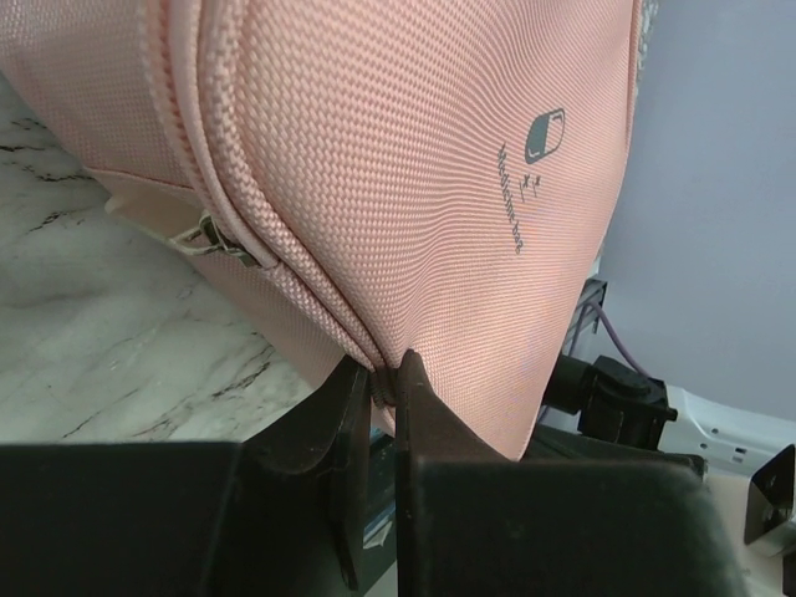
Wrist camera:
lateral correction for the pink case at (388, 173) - right by 0.4 centimeters
